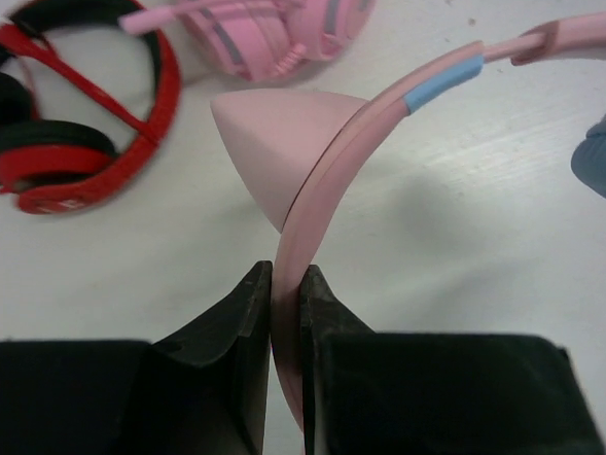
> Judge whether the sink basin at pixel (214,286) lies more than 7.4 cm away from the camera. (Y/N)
No sink basin in view
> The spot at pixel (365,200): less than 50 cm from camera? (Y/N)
Y
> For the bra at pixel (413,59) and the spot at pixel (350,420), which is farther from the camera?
No bra visible
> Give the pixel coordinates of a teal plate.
No teal plate visible
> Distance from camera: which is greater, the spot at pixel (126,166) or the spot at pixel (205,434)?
spot at pixel (126,166)
